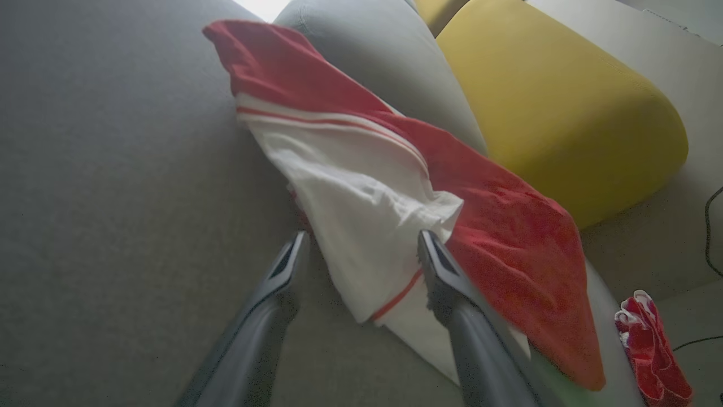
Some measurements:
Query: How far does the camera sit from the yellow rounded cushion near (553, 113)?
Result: about 64.1 cm
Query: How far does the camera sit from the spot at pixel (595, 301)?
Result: about 41.5 cm
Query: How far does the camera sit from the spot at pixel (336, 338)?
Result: about 13.8 cm
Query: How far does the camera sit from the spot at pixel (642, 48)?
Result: about 81.4 cm
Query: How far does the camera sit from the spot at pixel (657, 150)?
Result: about 56.4 cm
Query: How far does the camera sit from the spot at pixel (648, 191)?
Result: about 63.5 cm
